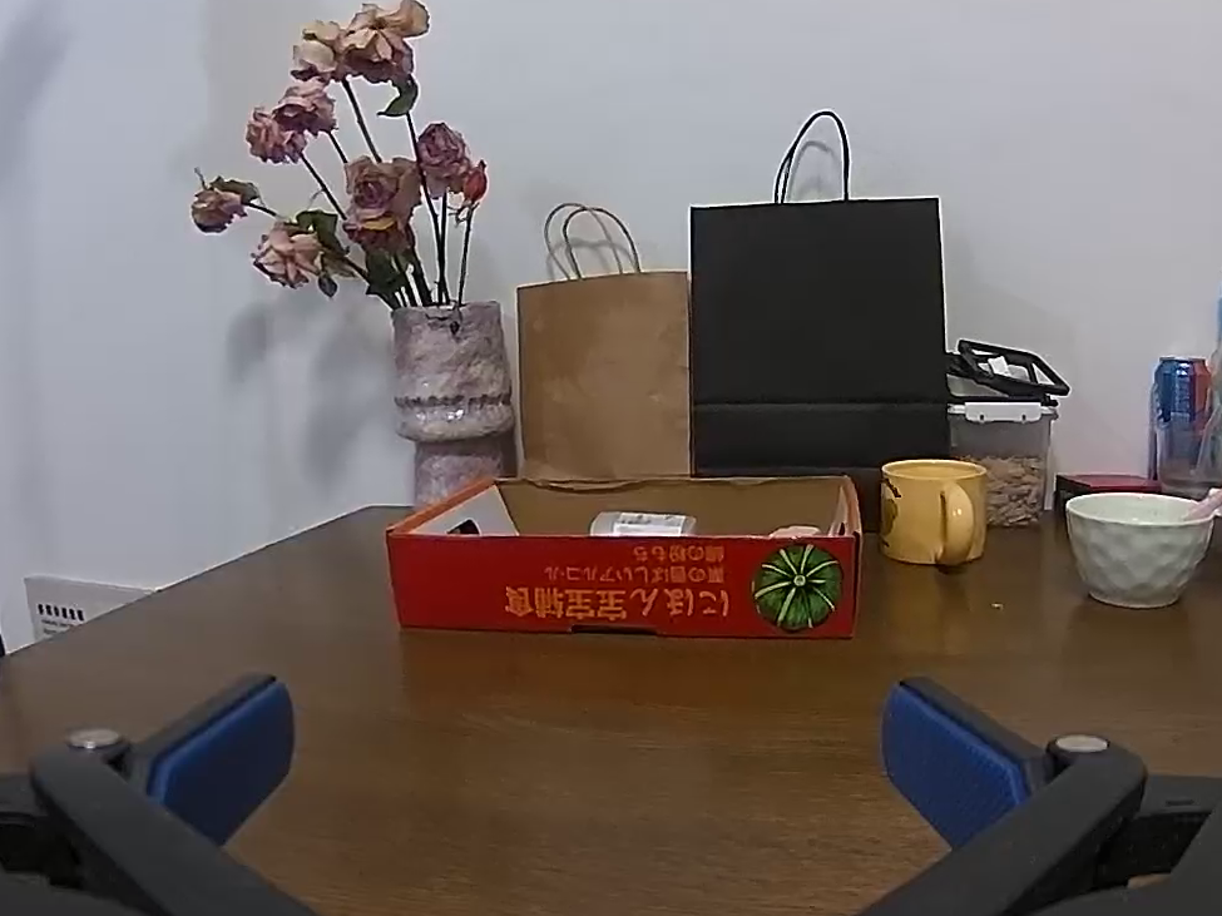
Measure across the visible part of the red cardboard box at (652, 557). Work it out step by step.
Actual size ≈ 32.3 cm
Endpoints: (389, 557), (857, 557)
Apparent size = 857 − 389 = 468 px
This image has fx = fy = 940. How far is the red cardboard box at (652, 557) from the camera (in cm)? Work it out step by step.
Distance = focal length × actual size / apparent size = 940 × 32.3 / 468 = 64.9 cm
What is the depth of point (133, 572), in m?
1.350
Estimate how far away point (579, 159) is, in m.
1.043
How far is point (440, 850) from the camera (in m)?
0.366
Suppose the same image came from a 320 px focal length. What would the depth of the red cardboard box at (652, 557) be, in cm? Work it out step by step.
Distance = focal length × actual size / apparent size = 320 × 32.3 / 468 = 22.1 cm
